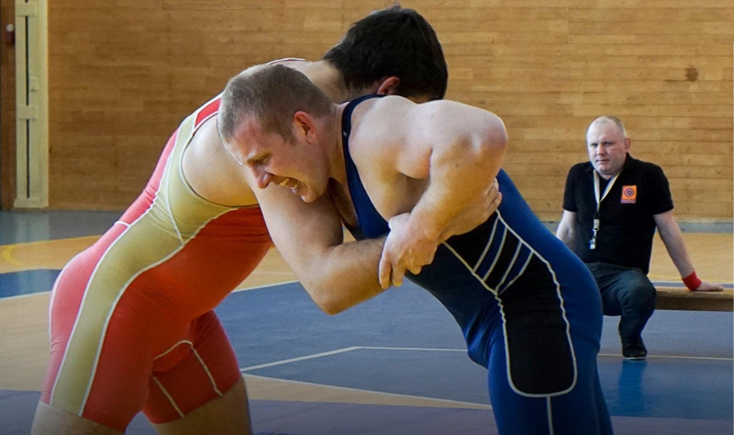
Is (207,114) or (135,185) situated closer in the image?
(207,114)

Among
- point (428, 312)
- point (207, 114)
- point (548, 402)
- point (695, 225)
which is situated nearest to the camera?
point (548, 402)

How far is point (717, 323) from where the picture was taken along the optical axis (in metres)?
12.1

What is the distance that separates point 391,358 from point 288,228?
571 cm

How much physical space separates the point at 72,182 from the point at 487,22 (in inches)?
247

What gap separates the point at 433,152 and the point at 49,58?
929 inches

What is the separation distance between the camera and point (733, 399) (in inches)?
321

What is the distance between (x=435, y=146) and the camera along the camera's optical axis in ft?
12.4

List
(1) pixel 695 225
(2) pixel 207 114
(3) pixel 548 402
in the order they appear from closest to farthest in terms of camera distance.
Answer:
(3) pixel 548 402, (2) pixel 207 114, (1) pixel 695 225

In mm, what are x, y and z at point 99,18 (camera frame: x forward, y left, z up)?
(26578, 3495, 2603)

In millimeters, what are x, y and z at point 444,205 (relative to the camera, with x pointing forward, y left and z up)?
(3854, -146, 23)

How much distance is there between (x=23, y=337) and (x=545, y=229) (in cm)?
676

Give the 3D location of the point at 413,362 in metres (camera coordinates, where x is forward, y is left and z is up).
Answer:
(9.77, -0.22, -0.70)

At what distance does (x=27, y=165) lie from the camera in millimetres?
26766

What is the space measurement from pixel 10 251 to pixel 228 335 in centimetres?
743

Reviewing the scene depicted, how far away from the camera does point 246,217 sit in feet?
16.3

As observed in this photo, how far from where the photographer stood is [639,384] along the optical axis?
877cm

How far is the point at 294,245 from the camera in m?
4.29

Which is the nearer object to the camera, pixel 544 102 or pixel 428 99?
pixel 428 99

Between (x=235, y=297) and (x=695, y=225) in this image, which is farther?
(x=695, y=225)

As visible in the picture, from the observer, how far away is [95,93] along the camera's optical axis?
26828 millimetres

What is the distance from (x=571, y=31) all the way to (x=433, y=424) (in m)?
17.0

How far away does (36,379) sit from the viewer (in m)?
8.87
